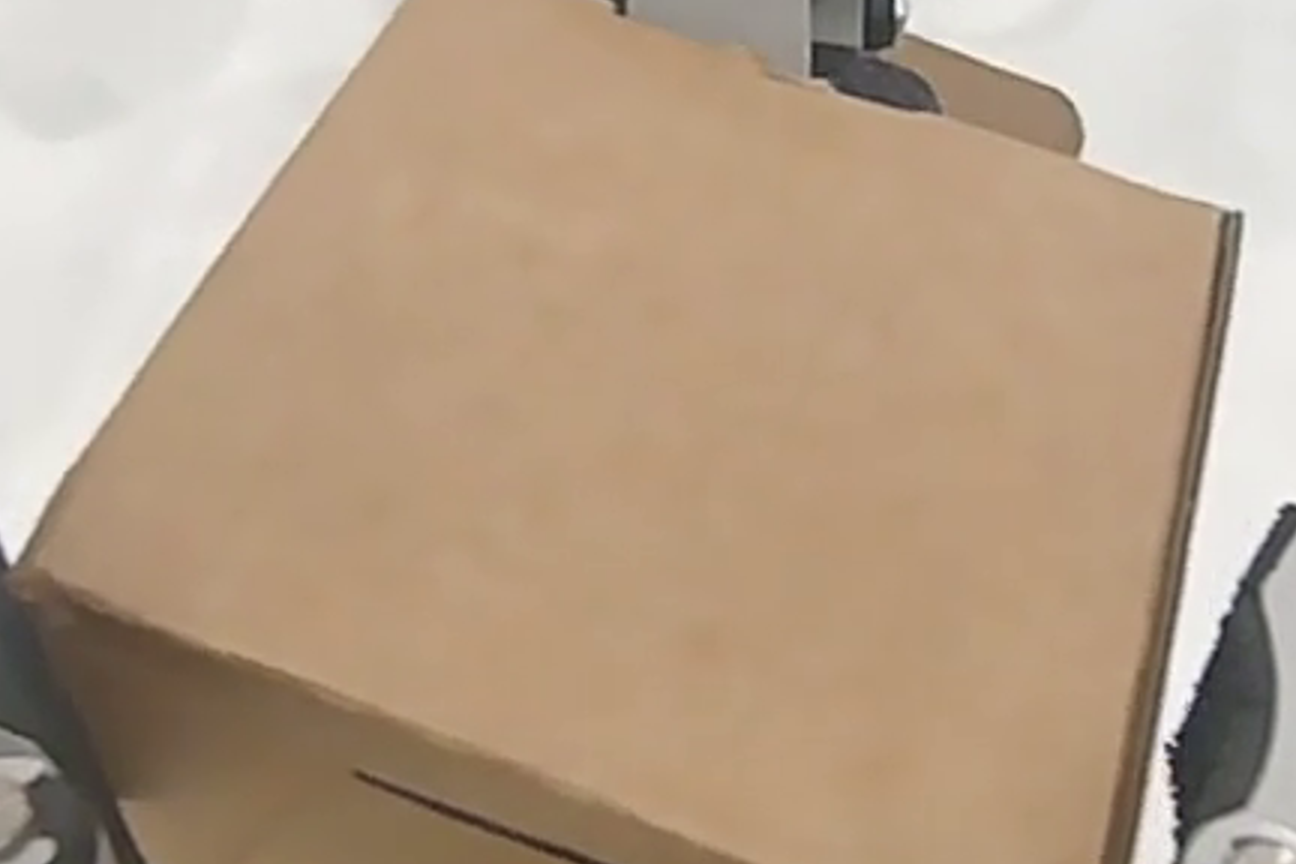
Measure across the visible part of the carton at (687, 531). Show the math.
True span ≈ 8.0 cm
Edge pixels: (171, 325), (1157, 719)
Span in the image = √((1157 − 171)² + (719 − 325)²) = 1062 px
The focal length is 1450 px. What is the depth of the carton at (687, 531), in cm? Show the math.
Depth = focal length × true span ÷ span in the image = 1450 × 8.0 ÷ 1062 = 10.9 cm
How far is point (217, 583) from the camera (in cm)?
10.0
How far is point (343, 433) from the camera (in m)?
0.11
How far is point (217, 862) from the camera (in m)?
0.13
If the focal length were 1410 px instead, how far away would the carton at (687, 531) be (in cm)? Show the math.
Depth = focal length × true span ÷ span in the image = 1410 × 8.0 ÷ 1062 = 10.6 cm
